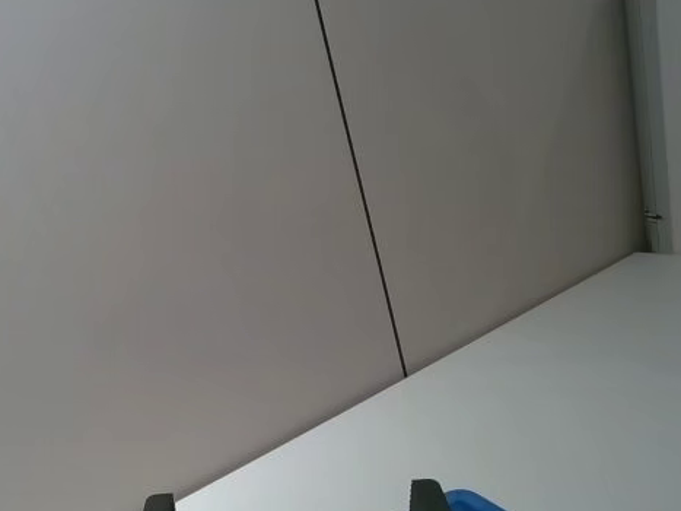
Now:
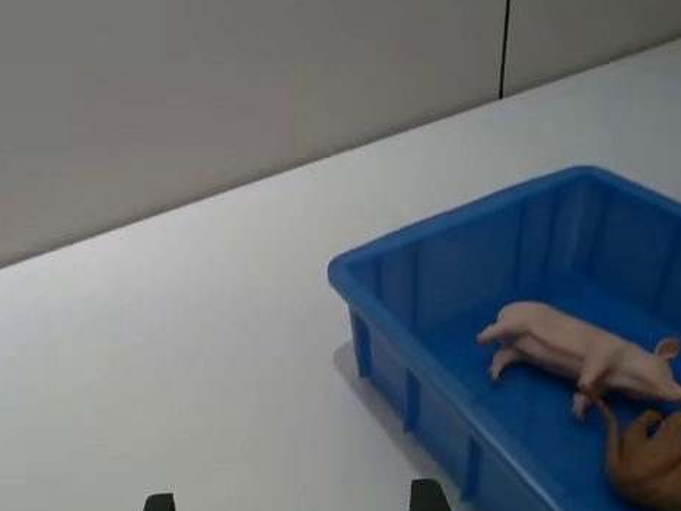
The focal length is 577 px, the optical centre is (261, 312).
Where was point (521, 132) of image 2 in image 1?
[426, 412]
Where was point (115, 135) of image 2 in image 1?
[35, 489]
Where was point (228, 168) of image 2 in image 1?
[153, 494]
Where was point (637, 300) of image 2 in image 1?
out of view
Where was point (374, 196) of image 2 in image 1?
[292, 509]
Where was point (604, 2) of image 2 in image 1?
[474, 282]
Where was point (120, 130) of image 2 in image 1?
[39, 484]
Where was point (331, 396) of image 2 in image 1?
out of view
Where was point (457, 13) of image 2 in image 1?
[345, 318]
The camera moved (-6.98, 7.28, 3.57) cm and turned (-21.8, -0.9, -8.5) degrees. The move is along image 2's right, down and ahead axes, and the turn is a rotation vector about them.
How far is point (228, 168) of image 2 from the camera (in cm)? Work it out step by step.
Same point in image 1: (153, 494)
Lens distortion: small
With the camera's turn undone = (153, 494) rotated by (21.8, 0.9, 8.5) degrees = (158, 253)
Disparity in y = 253 - 168 = 85 px
Pixels from centre = 253 - 312 = -59 px
Depth = (focal length · move down - pixels from centre · move ahead) / disparity = (577 · 7.28 - (-59) · 3.57) / 85 = (4200.56 - (-210.63)) / 85 = 4411.19 / 85 = 51.9 cm
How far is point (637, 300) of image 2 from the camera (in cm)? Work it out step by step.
Same point in image 1: out of view, so can't triangulate
Depth by eye ≈ 32.1 cm
